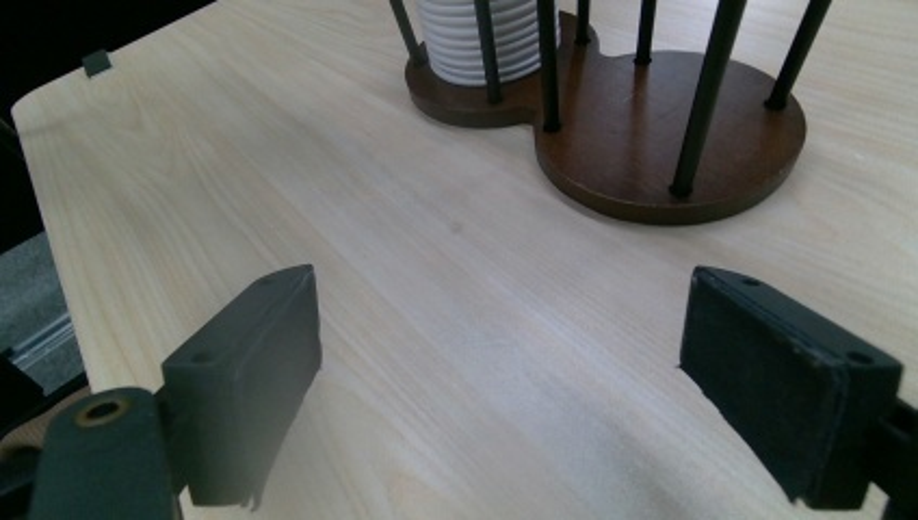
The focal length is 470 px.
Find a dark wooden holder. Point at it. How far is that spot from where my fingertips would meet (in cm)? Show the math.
Where the fingertips would meet: pixel (495, 286), depth ≈ 11.2 cm
Dark wooden holder: pixel (622, 141), depth ≈ 19.8 cm
Forward = object depth - fingertip depth = 19.8 - 11.2 = 8.6 cm
Right of the fingertips ≈ 6.0 cm
Down from the fingertips ≈ -5.6 cm
Straight-line distance = √(forward² + right² + down²) = √(8.6² + 6.0² + (-5.6)²) = 11.9 cm
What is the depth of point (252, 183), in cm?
24.9
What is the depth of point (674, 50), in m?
0.230
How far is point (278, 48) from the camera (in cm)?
35.0
